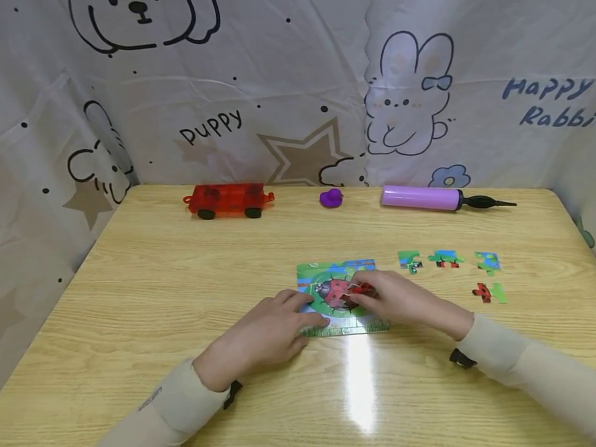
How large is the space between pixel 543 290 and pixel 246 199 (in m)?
0.600

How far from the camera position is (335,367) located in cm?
46.8

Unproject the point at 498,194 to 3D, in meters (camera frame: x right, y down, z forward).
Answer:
(0.446, -0.072, 0.642)

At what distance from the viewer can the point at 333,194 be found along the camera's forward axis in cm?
66.8

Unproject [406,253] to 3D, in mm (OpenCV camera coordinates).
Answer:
(213, 66, 581)

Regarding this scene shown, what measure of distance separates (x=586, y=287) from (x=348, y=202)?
0.473 meters

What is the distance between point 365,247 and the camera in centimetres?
60.1

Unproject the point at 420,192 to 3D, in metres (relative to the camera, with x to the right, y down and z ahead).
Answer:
(0.259, -0.074, 0.623)

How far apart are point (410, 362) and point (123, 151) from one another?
76.4 cm

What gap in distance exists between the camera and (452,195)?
0.609m

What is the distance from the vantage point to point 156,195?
745mm

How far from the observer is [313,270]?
0.576 m

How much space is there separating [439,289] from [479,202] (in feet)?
0.794

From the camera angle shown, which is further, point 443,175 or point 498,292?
point 443,175

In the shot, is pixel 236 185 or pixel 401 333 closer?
pixel 401 333

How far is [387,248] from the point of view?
1.954ft

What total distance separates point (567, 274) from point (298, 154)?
577 mm

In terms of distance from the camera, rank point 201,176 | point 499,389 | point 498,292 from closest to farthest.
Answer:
point 499,389 < point 498,292 < point 201,176

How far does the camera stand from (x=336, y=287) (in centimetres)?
54.7

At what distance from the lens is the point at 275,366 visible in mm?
475

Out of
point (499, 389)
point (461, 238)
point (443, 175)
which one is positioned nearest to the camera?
point (499, 389)

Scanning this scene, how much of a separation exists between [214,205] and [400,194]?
1.324 ft

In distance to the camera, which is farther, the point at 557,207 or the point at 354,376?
the point at 557,207
